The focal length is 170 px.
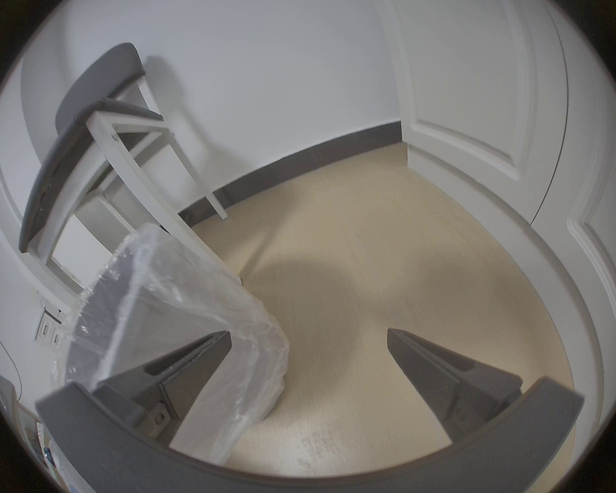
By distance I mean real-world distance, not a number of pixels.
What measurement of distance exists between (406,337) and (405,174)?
524mm

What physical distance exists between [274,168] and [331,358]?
0.65 metres

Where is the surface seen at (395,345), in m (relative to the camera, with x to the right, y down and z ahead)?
(0.049, 0.055, 0.081)

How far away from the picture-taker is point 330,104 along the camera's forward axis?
0.50 m

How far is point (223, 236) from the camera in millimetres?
553

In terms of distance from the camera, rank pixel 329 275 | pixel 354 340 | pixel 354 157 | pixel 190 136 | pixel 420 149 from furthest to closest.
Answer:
pixel 354 157 > pixel 190 136 > pixel 420 149 > pixel 329 275 > pixel 354 340

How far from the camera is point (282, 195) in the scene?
603 millimetres

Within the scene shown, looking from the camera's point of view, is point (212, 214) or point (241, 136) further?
point (212, 214)

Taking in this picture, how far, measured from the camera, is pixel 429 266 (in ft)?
0.86

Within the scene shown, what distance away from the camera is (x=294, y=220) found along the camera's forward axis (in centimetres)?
47.6

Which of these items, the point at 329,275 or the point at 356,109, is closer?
the point at 329,275

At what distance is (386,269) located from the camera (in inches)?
11.41

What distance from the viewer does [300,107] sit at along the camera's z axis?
0.49 m

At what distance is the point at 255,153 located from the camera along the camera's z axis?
58.1 cm

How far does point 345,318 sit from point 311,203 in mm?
351

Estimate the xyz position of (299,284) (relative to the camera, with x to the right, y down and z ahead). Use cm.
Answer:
(-1.7, 7.5, 33.1)

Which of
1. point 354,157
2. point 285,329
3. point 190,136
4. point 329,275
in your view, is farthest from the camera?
point 354,157

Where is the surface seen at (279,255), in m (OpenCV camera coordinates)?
(-0.066, 0.021, 0.402)

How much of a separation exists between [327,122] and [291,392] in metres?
0.75

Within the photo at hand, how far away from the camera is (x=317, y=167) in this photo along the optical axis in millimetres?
657

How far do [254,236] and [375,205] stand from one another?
0.34 meters

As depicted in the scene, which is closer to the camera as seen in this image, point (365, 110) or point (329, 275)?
point (329, 275)

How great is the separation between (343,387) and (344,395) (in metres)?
0.01
